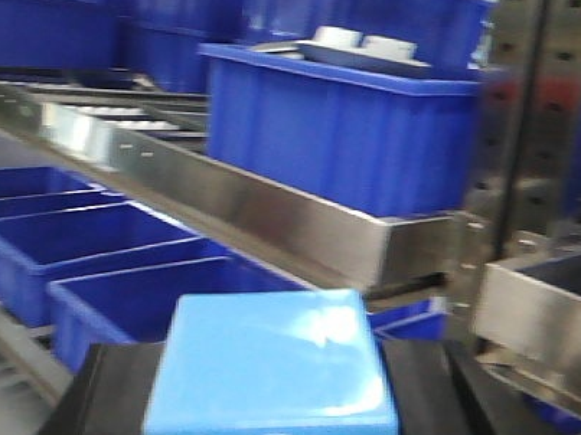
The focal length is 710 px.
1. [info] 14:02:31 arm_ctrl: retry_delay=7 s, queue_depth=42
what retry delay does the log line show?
7 s
2. Tell me if point (290, 69) is nearer to the camera than 1.6 m.
yep
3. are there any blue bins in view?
yes, there are several blue bins around the metal frames.
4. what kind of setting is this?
looks like a work area with metal racks and bins
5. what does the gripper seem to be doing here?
it seems to be holding a light blue boxy item near some bins and metal racks, maybe to move or sort it.
6. Tell me if point (179, 167) is farther away than the light blue block at (273, 385).
yep
